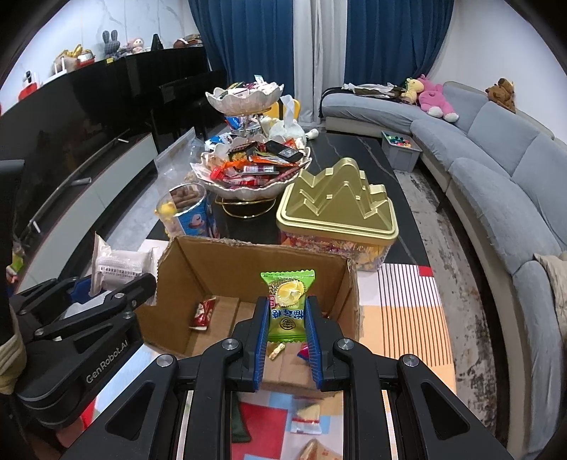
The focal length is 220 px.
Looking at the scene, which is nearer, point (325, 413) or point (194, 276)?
point (325, 413)

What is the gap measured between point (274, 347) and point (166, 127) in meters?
1.92

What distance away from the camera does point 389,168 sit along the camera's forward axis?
0.69 metres

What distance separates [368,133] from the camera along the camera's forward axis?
1.56m

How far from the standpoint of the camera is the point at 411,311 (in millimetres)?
343

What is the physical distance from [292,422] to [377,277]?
11.81 inches

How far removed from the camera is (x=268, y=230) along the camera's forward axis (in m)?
0.49

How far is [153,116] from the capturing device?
1.24 metres

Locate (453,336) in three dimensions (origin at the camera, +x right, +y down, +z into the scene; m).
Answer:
(0.676, 0.376, 0.637)

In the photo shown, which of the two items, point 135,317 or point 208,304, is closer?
point 135,317

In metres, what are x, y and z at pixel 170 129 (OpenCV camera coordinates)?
(-1.019, -1.010, 1.537)

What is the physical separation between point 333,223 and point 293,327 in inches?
9.92

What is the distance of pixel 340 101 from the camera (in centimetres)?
148.1

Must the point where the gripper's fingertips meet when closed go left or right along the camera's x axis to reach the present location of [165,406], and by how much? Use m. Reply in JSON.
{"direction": "left", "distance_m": 0.036}

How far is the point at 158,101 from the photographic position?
44.35 inches

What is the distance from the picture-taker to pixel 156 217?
119.2cm

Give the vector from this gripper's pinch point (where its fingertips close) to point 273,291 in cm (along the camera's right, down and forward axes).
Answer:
(-0.8, -1.0, -1.0)

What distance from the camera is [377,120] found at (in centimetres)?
145.0

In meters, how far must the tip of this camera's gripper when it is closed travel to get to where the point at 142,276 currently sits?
0.11

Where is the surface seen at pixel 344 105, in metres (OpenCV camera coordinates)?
(0.469, -1.116, 1.459)

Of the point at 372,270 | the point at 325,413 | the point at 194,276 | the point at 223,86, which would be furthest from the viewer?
the point at 223,86

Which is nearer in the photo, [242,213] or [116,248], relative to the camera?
[242,213]

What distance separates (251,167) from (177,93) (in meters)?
1.52

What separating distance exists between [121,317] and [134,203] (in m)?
1.65

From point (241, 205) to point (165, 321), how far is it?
35.8 centimetres

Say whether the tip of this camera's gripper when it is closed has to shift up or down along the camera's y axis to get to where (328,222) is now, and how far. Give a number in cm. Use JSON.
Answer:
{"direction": "up", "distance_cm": 7.1}

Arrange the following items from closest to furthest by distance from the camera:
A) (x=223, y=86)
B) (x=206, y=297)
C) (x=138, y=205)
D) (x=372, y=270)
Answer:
(x=206, y=297), (x=372, y=270), (x=138, y=205), (x=223, y=86)
